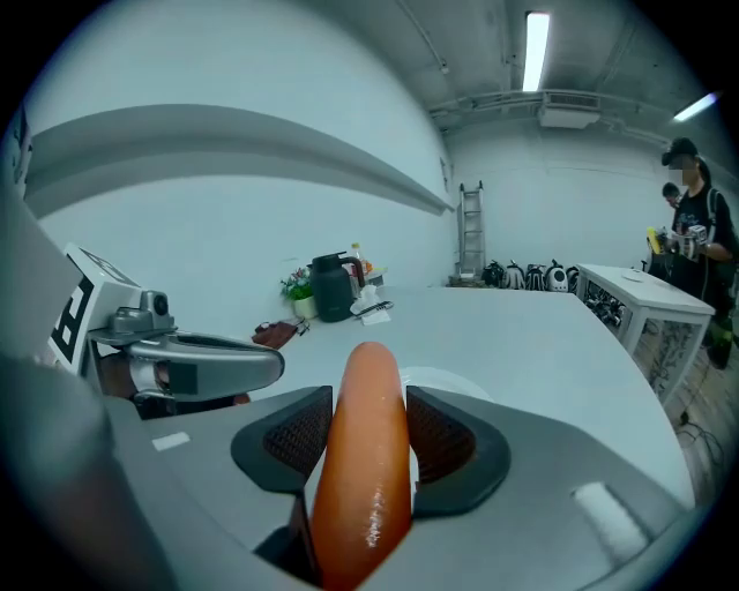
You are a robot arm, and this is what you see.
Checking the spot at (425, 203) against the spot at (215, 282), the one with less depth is the spot at (215, 282).
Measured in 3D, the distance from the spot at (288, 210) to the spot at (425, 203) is 175.7 cm.
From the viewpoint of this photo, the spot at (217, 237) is 42.4 cm away.
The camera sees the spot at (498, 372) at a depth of 24.0 cm.
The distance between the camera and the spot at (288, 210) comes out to 61.1 cm.
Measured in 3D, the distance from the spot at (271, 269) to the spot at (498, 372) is 70.3 cm.
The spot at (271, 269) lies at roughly 58.3 cm from the camera.
